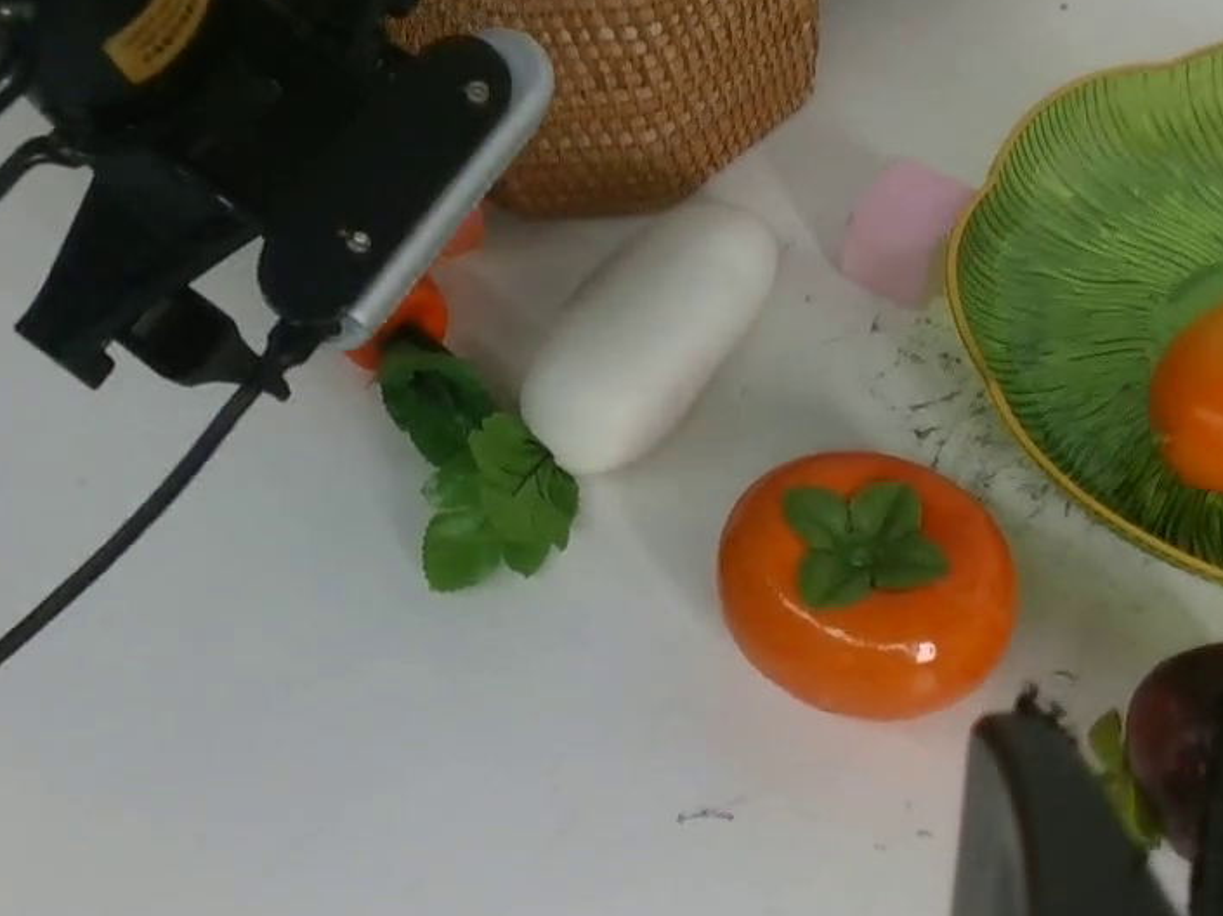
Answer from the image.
viewer distance to the white radish at column 658, row 318: 527 millimeters.
object width the white radish at column 658, row 318: 55 millimeters.
